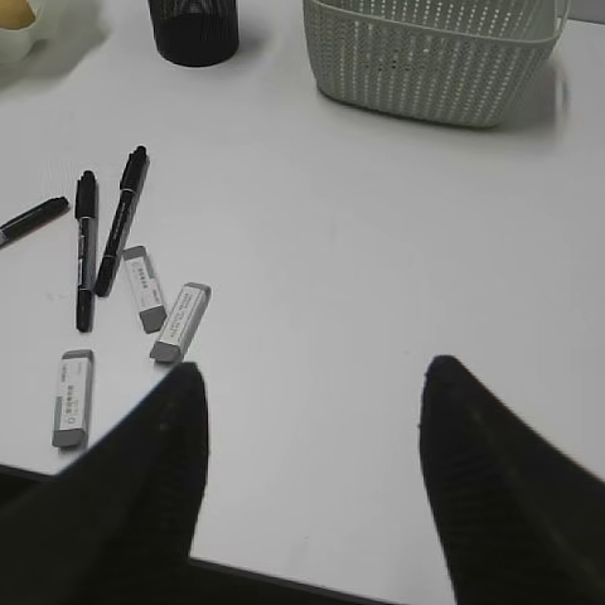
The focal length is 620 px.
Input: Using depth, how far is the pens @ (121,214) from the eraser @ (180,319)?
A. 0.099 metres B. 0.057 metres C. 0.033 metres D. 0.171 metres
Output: A
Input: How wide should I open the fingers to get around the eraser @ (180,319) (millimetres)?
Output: 19 millimetres
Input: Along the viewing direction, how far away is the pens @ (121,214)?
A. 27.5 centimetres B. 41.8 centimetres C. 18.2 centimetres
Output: B
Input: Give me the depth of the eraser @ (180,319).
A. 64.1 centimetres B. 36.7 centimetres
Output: B
